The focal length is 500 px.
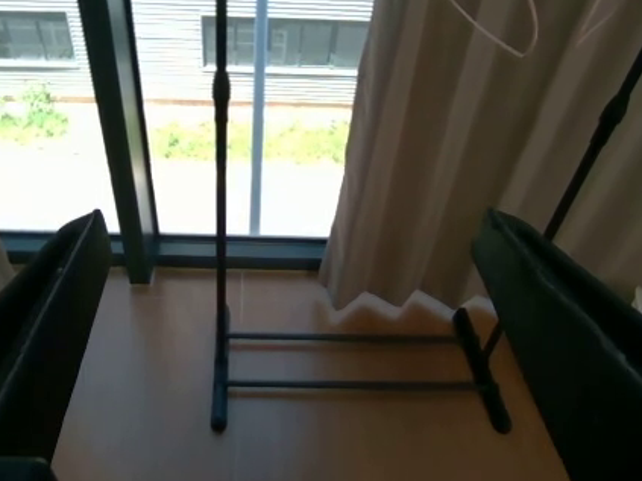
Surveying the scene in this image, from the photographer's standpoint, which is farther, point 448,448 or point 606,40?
point 448,448

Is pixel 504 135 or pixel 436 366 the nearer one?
pixel 504 135

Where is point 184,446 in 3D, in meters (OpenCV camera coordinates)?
(-0.349, 0.526, 1.223)

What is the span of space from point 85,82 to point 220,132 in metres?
0.61

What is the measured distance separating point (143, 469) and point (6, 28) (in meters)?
1.16

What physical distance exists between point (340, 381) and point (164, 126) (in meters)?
0.90

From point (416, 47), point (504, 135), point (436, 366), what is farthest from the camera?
point (436, 366)

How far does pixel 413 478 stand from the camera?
1255 mm

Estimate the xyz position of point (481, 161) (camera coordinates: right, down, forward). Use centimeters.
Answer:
(40.0, -20.0, 132.7)

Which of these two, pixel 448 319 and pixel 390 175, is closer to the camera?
pixel 390 175

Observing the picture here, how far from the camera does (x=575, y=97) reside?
4.062 feet

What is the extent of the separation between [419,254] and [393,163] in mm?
313

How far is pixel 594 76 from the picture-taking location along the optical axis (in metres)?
1.21

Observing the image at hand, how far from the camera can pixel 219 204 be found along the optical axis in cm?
104.6

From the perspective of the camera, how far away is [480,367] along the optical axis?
1494 mm

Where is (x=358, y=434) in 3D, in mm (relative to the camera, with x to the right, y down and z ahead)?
(94, 510, 1318)

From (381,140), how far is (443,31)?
273mm

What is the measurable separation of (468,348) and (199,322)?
2.685 feet

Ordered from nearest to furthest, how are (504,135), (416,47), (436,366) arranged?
(416,47), (504,135), (436,366)

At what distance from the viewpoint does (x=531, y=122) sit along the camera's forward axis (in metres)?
1.25

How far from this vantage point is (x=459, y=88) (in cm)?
115.4

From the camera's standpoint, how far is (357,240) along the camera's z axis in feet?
4.69

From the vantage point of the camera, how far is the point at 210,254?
1.65 meters
